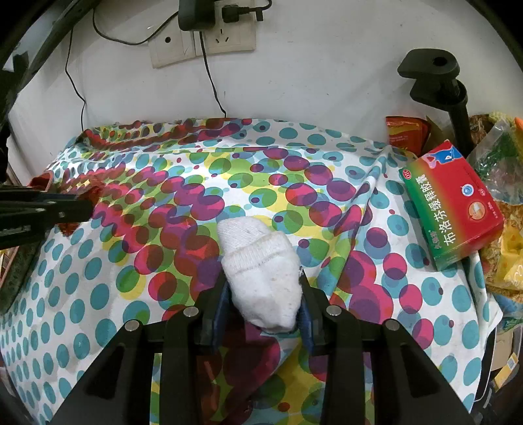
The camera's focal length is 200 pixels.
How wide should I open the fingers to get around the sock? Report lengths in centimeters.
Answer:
About 4 cm.
